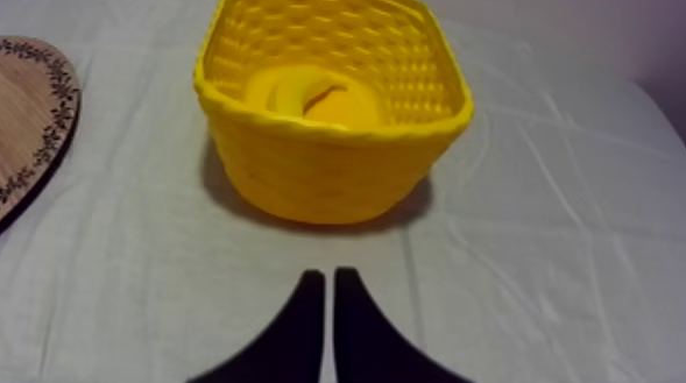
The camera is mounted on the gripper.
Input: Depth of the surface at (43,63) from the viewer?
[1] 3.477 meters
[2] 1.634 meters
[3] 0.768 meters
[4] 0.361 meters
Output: 4
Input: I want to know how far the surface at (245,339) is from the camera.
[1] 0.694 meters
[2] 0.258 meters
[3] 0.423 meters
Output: 2
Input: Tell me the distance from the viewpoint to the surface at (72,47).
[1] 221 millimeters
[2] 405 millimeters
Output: 2
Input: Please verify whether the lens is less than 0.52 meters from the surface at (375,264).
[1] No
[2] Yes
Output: 2
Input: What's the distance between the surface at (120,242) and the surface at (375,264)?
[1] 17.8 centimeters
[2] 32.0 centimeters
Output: 1
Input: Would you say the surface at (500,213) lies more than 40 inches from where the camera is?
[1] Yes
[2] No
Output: 2
